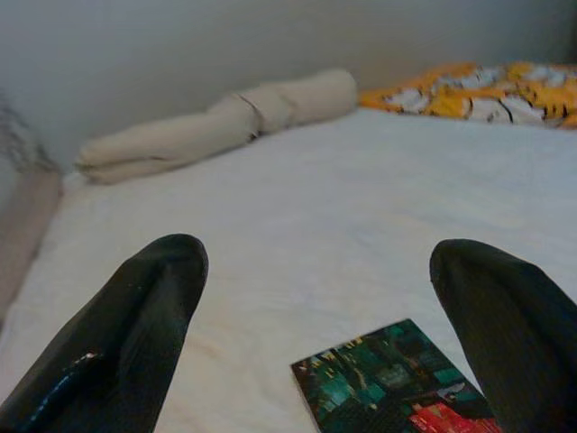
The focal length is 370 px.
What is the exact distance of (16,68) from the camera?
911mm

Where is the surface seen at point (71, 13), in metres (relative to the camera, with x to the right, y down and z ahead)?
(-0.536, -0.497, 0.895)

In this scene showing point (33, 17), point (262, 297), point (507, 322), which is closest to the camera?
point (507, 322)

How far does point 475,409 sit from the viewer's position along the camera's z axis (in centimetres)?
31.2

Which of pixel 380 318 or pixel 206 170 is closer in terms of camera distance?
pixel 380 318

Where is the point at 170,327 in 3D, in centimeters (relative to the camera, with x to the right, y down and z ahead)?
(-2.6, 2.4, 8.0)

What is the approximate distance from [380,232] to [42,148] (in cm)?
95.2

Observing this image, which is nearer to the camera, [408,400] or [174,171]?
[408,400]

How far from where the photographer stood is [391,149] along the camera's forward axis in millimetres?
863

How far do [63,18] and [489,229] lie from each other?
41.23 inches

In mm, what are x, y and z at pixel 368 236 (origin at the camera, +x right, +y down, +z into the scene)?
(120, 32, 575)

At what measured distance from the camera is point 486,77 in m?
1.221

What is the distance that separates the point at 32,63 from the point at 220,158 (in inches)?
20.43

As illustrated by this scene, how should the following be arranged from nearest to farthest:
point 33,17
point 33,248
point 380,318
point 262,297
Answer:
point 380,318, point 262,297, point 33,248, point 33,17

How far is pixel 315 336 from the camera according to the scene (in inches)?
16.33

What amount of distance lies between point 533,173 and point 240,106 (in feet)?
2.342

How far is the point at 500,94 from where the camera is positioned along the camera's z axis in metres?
0.932

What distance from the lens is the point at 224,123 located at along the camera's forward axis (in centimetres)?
97.8

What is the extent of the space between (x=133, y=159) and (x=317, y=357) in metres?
0.739

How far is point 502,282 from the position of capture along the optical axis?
0.073 metres

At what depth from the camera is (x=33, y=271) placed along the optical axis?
2.094 feet

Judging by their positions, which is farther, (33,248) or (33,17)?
(33,17)

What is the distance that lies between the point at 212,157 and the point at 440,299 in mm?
930
